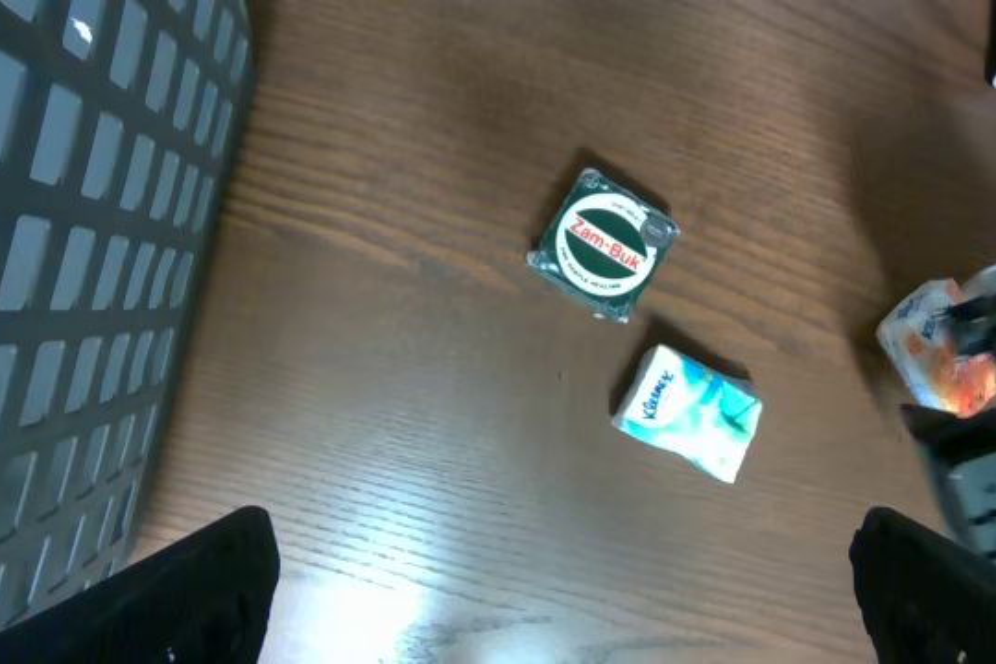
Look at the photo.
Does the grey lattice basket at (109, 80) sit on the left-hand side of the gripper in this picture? Yep
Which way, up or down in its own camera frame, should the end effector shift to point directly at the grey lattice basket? Up
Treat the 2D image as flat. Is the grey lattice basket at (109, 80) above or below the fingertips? Above
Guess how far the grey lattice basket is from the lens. 17.8cm
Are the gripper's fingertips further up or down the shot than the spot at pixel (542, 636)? Up
